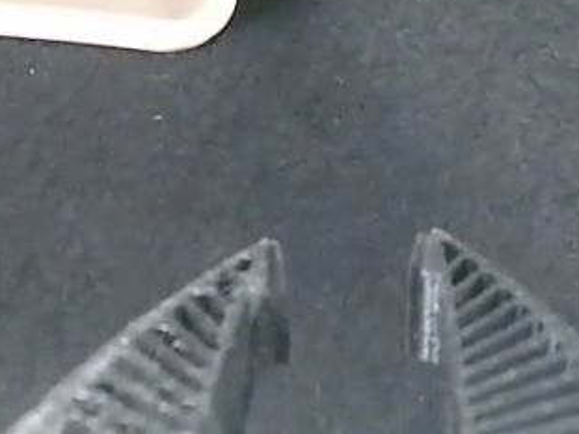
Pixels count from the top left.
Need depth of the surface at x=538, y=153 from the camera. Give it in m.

Approximately 0.204 metres.

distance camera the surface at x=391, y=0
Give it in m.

0.221 metres from the camera.

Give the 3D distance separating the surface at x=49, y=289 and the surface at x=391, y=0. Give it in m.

~0.112 metres

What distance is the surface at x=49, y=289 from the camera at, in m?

Somewhere near 0.198 metres.

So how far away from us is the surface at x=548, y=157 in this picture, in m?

Looks like 0.204 metres.

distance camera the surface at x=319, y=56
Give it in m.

The surface at x=319, y=56 sits about 0.215 metres away.

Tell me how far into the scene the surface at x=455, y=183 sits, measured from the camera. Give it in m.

0.203 metres from the camera.

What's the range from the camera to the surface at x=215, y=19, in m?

Close to 0.219 metres.

